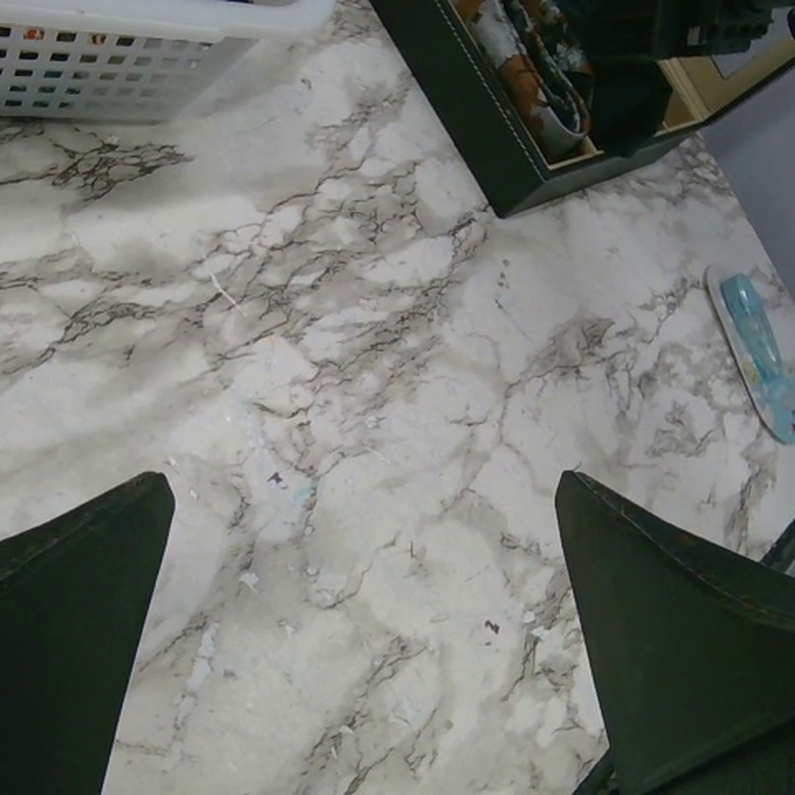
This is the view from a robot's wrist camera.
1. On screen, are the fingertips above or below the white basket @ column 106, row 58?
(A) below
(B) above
(A) below
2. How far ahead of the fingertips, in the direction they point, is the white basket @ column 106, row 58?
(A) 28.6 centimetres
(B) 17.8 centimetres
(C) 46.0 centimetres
(B) 17.8 centimetres
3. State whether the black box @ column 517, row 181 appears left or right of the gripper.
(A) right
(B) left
(A) right
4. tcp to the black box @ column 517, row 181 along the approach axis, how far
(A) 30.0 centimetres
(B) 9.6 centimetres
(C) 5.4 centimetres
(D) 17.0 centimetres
(A) 30.0 centimetres
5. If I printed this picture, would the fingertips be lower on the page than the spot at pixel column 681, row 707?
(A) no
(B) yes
(A) no
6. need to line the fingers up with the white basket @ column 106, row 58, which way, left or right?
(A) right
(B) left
(B) left
